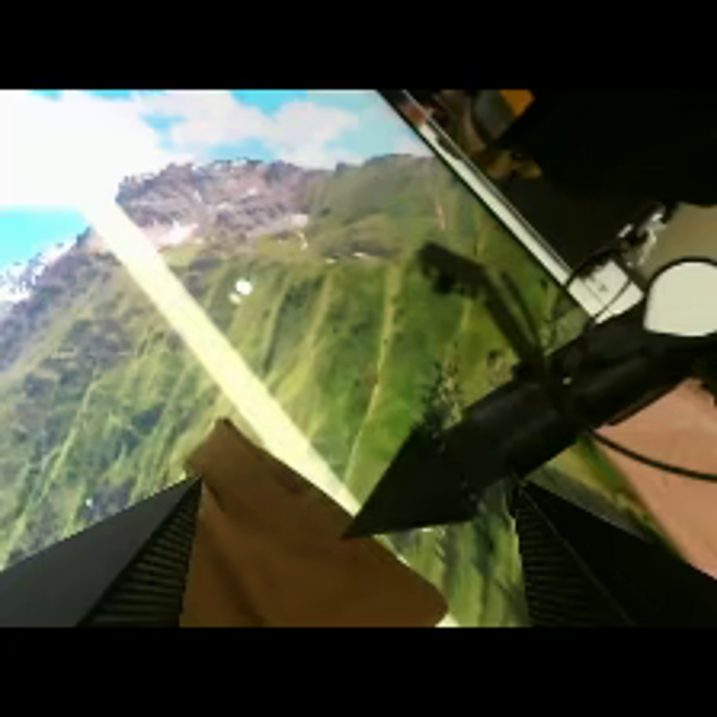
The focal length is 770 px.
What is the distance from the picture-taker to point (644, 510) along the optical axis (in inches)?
31.01

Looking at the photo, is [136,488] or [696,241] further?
[696,241]

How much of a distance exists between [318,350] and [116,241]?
0.20 meters

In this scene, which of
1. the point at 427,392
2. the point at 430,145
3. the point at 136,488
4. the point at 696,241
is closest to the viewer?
the point at 136,488

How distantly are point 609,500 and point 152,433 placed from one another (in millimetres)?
467

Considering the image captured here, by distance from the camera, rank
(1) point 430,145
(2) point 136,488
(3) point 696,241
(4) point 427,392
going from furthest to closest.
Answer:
1. (3) point 696,241
2. (1) point 430,145
3. (4) point 427,392
4. (2) point 136,488

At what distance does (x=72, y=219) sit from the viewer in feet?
2.18

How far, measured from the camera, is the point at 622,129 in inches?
42.03

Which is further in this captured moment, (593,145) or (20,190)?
(593,145)

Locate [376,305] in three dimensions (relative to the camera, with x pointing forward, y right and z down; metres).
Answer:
(0.793, 0.041, -0.067)

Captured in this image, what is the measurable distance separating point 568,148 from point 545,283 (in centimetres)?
24.2

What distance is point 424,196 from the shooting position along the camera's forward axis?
97.5 cm

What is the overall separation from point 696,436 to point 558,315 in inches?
8.45

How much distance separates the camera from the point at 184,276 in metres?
0.69

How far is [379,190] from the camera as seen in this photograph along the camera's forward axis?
0.93 metres

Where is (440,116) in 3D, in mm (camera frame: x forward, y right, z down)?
(1093, 148, -362)

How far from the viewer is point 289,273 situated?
0.76m

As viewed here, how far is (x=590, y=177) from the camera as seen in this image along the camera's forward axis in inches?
44.94

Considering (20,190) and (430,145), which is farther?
(430,145)

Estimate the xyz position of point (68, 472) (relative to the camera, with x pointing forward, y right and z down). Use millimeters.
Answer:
(516, -179, 68)

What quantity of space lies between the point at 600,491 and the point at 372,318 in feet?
0.94

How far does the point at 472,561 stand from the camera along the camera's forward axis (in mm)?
637

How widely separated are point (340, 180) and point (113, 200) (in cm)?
29.9
